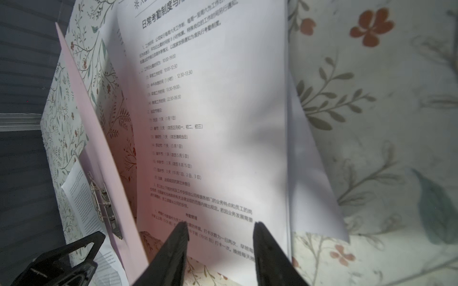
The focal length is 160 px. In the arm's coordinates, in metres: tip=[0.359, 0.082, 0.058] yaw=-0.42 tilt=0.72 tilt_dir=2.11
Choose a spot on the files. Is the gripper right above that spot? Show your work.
Files: pixel (210, 111)
Spot straight below the gripper: (252, 200)
Error right in the picture ≈ -0.040 m
Error up in the picture ≈ 0.070 m
Picture right, in the arm's axes = (cos(yaw), sin(yaw)) = (cos(-0.42), sin(-0.42)) = (0.913, -0.408)
Picture up, in the arm's axes = (-sin(yaw), cos(yaw)) = (0.408, 0.913)
Move = error right × picture right + error up × picture up = -0.040 × (0.913, -0.408) + 0.070 × (0.408, 0.913) = (-0.008, 0.080) m
Goal = tip + move = (0.359, 0.082) + (-0.008, 0.080) = (0.351, 0.162) m
Length of the move = √((-0.008)² + 0.080²) = 0.080 m
Lined up (within 0.02 m)? 0.080 ≥ 0.02, so no
